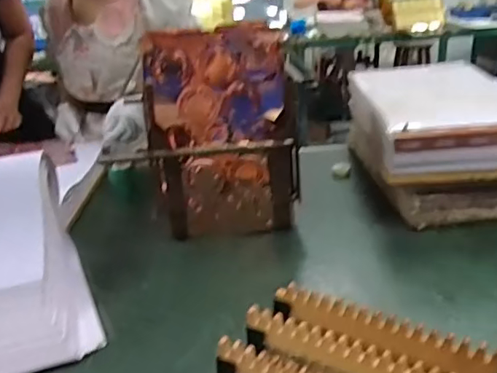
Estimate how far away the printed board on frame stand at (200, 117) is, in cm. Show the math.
Opposite edges: (197, 29), (197, 236)
Actual span ≈ 32.3 cm
Apparent span = 236 - 29 = 207 px
Focal length ≈ 510 px
Distance = focal length × actual span / apparent span = 510 × 32.3 / 207 = 79.6 cm
